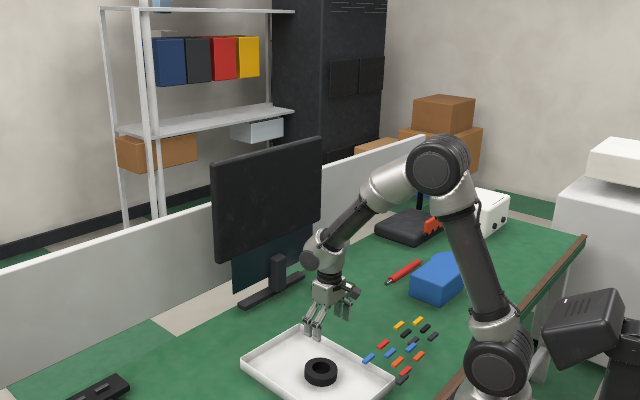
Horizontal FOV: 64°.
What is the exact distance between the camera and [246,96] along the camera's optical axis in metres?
5.045

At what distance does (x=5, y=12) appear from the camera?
329.6cm

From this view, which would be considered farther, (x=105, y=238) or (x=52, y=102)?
(x=52, y=102)

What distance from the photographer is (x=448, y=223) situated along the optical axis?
1.003 metres

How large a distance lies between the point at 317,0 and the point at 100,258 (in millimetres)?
3263

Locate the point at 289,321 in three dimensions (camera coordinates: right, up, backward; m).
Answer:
(-0.098, -0.390, -1.638)

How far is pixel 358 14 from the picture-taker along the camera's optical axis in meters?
4.423

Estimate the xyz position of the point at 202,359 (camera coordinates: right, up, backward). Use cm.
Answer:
(-33.4, -45.3, -145.2)

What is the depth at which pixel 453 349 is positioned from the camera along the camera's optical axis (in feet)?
4.993

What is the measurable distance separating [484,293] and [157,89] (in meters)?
3.834

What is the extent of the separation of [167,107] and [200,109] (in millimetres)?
350

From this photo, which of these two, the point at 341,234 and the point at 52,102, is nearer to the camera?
the point at 341,234

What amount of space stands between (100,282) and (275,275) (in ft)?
1.821

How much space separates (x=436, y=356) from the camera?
4.885ft

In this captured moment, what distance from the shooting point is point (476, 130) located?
16.136 ft

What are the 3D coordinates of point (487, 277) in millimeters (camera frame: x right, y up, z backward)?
(330, -153, -1008)

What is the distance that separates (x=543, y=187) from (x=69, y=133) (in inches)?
167.04

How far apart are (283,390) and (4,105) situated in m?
3.139

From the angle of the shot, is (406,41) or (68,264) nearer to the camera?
(68,264)

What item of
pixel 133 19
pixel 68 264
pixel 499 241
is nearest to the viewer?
pixel 68 264

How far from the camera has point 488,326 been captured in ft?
3.294

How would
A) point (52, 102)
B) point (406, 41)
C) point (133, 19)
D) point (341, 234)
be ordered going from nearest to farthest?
point (341, 234), point (133, 19), point (52, 102), point (406, 41)

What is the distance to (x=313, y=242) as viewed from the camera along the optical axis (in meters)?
1.174
